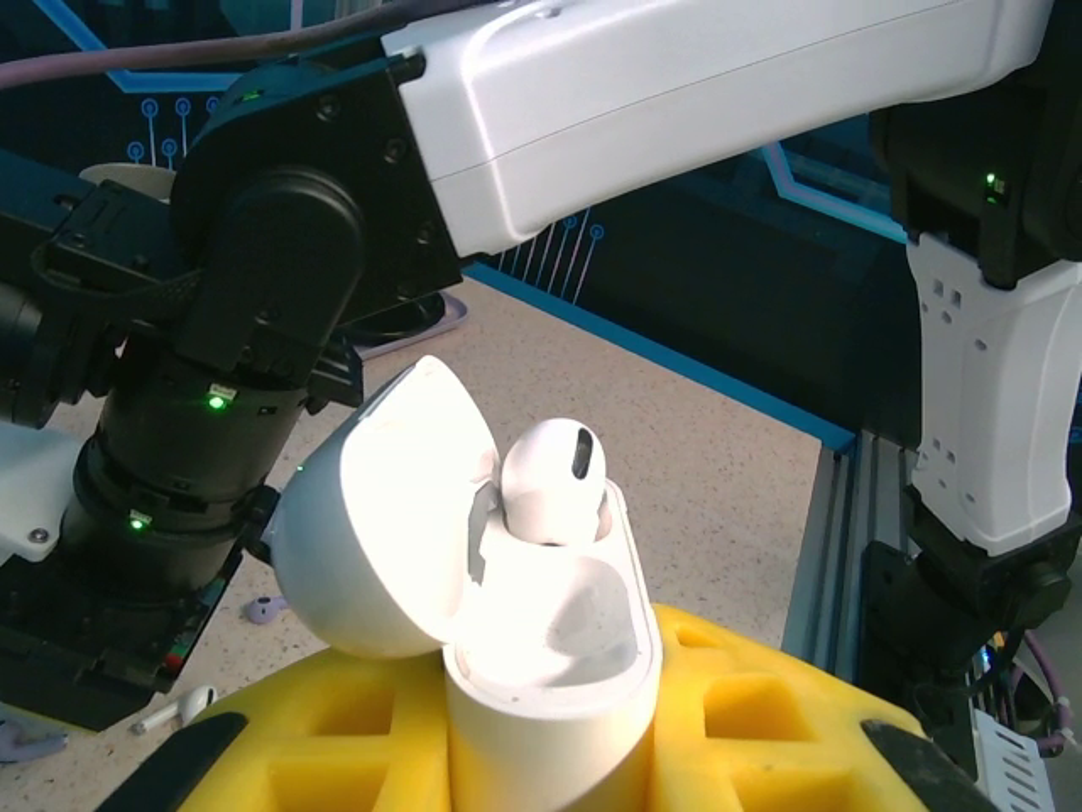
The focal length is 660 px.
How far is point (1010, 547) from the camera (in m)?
0.359
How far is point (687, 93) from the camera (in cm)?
17.4
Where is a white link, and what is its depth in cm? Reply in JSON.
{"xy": [675, 85], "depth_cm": 17.2}
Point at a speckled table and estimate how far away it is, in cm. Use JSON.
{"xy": [712, 457], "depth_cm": 60.9}
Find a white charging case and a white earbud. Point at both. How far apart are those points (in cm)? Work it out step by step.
White charging case: pixel (567, 669), depth ~ 6.7 cm
White earbud: pixel (550, 484), depth ~ 8.1 cm
Difference across the image ~ 1.7 cm
Depth difference = 8.1 - 6.7 = 1.4 cm
Total distance = sqrt(difference across the image**2 + depth difference**2) = sqrt(1.7**2 + 1.4**2) = 2.2 cm
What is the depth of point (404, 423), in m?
0.082
